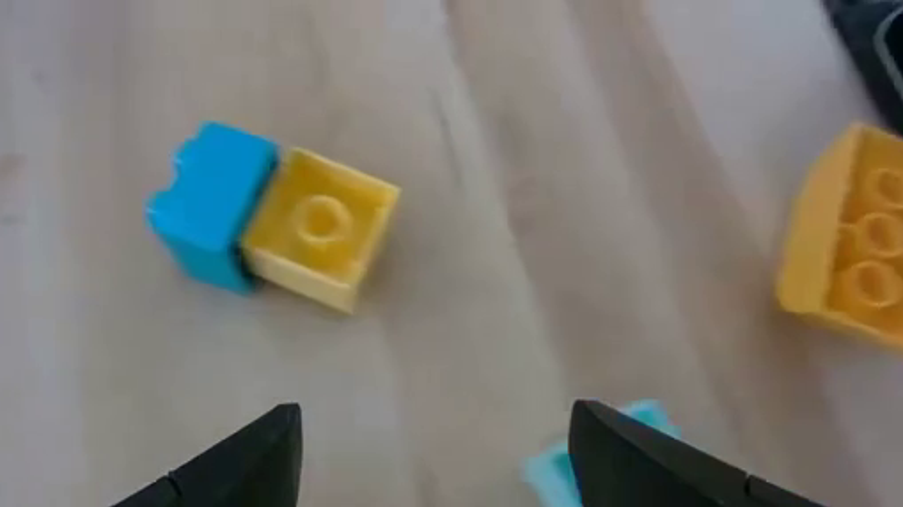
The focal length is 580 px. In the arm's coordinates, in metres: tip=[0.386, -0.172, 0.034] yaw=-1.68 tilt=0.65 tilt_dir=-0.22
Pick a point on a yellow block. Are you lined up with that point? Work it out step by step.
Yellow block: pixel (866, 241)
Where the gripper would land if it went straight down: (413, 447)
Offset right in the picture ≈ 0.124 m
Offset up in the picture ≈ 0.053 m
Picture right, in the arm's axes = (cos(yaw), sin(yaw)) = (cos(-1.68), sin(-1.68)) = (-0.109, -0.994)
Picture up, in the arm's axes = (-sin(yaw), cos(yaw)) = (0.994, -0.109)
Move = offset right × picture right + offset up × picture up = 0.124 × (-0.109, -0.994) + 0.053 × (0.994, -0.109) = (0.039, -0.129) m
Target = tip + move = (0.386, -0.172) + (0.039, -0.129) = (0.425, -0.301) m
Length of the move = √(0.039² + (-0.129)²) = 0.135 m
Lined up (within 0.02 m)? 0.135 ≥ 0.02, so no
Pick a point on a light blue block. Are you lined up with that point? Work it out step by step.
Light blue block: pixel (199, 211)
Where the gripper would land if it went straight down: (413, 447)
Offset right in the picture ≈ -0.053 m
Offset up in the picture ≈ 0.052 m
Picture right, in the arm's axes = (cos(yaw), sin(yaw)) = (cos(-1.68), sin(-1.68)) = (-0.109, -0.994)
Picture up, in the arm's axes = (-sin(yaw), cos(yaw)) = (0.994, -0.109)
Move = offset right × picture right + offset up × picture up = -0.053 × (-0.109, -0.994) + 0.052 × (0.994, -0.109) = (0.057, 0.047) m
Target = tip + move = (0.386, -0.172) + (0.057, 0.047) = (0.443, -0.125) m
Length of the move = √(0.057² + 0.047²) = 0.074 m
Lined up (within 0.02 m)? 0.074 ≥ 0.02, so no
